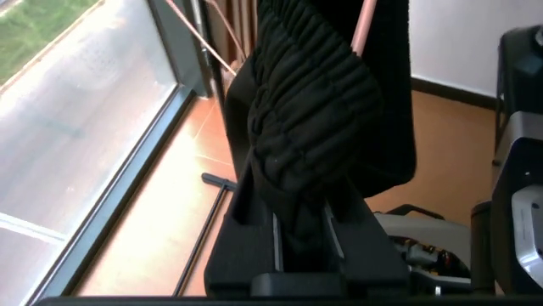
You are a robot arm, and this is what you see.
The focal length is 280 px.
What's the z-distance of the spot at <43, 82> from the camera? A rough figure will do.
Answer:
0.83 m
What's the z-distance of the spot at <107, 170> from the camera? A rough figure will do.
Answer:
1.18 m
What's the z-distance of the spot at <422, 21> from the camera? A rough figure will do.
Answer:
1.31 m
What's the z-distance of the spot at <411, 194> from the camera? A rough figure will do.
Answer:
1.32 m
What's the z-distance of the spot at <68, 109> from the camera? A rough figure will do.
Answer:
0.93 m
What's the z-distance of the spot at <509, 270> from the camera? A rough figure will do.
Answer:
0.34 m
